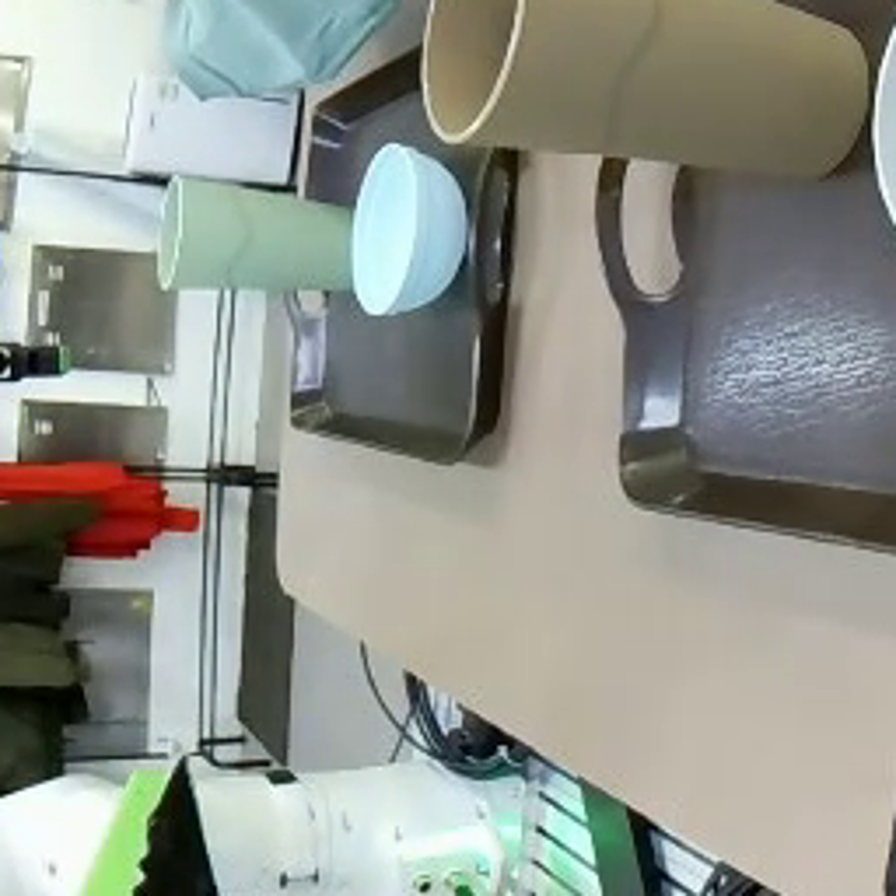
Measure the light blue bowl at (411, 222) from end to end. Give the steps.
True span ≈ 10.1 cm
Edge pixels: (409, 148), (409, 309)
Span in pixels = 309 − 148 = 161 px
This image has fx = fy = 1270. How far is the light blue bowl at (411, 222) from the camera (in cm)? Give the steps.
Distance = focal length × true span ÷ span in pixels = 1270 × 10.1 ÷ 161 = 79.7 cm
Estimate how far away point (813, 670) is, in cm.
50.8
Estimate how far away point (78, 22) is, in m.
4.21
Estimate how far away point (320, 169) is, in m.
1.12
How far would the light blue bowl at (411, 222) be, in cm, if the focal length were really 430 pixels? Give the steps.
Distance = focal length × true span ÷ span in pixels = 430 × 10.1 ÷ 161 = 27.0 cm
